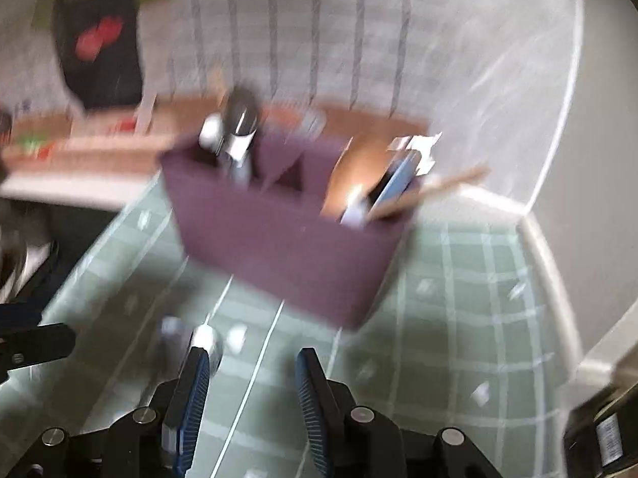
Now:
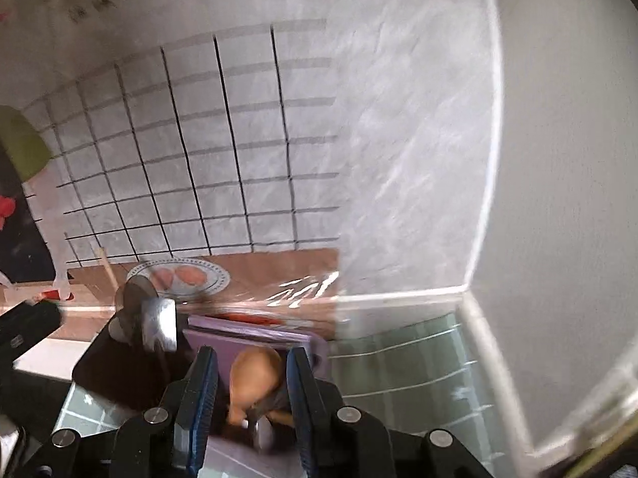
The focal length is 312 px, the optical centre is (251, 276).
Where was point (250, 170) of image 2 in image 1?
[367, 35]
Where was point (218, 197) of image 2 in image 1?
[333, 51]
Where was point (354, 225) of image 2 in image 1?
[447, 107]
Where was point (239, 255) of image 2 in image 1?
[337, 109]
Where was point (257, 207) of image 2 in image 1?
[366, 67]
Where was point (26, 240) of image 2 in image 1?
[119, 66]
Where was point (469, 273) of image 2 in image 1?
[534, 194]
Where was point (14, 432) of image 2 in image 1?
[46, 245]
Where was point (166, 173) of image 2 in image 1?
[291, 19]
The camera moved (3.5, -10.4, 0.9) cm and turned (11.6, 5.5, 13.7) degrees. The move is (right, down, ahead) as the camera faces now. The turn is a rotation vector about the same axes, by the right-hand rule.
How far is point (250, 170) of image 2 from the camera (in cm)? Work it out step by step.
Same point in image 1: (367, 35)
Lens distortion: too large to triangulate
Depth by eye ~ 24.1 cm
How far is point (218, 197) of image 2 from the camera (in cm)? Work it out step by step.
Same point in image 1: (333, 51)
Lens distortion: too large to triangulate
Depth by eye ~ 25.9 cm
